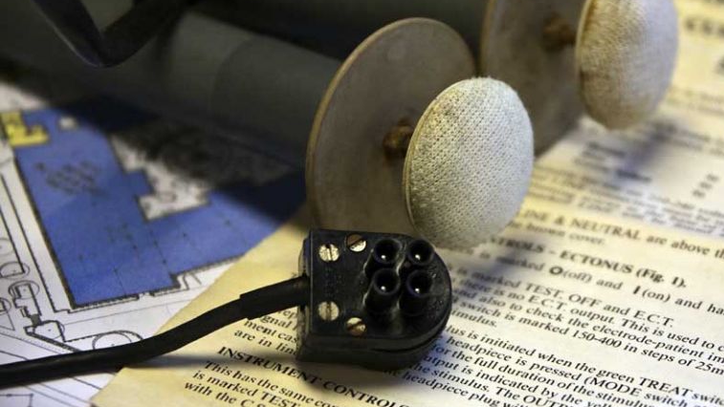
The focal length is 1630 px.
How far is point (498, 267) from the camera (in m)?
0.43
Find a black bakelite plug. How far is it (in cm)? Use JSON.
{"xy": [371, 298], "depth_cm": 38.2}
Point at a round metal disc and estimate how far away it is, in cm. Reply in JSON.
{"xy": [526, 15], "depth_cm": 45.6}
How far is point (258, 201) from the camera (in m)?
0.46
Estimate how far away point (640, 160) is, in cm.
48.0
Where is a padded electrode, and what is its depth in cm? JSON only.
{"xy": [468, 162], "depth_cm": 39.9}
